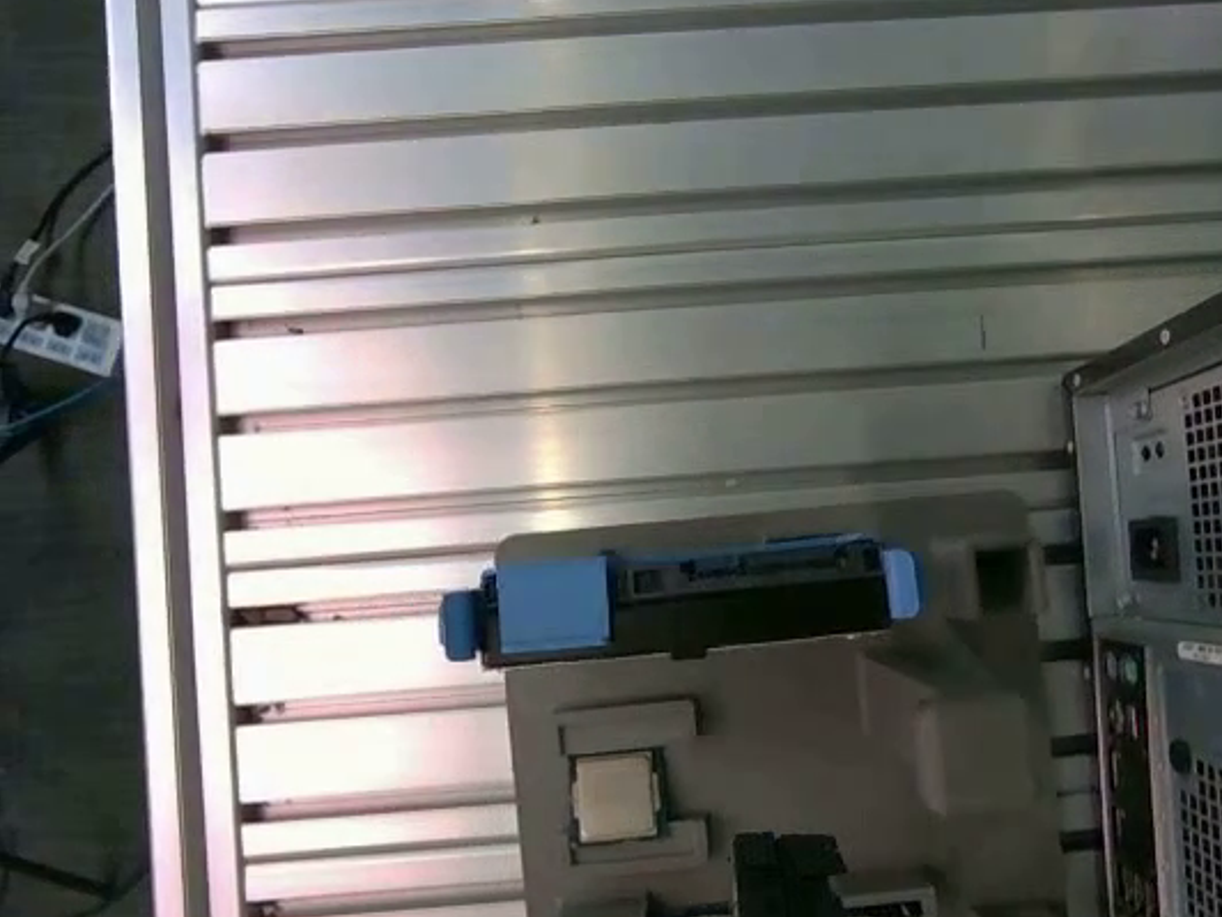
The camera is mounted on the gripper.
What distance separates the chip from the camera? A rough figure will do. Don't use digits.
Thirty-six centimetres.
Set the gripper width for the chip: how wide is it? A rough figure will do. Don't use digits.
Three centimetres.
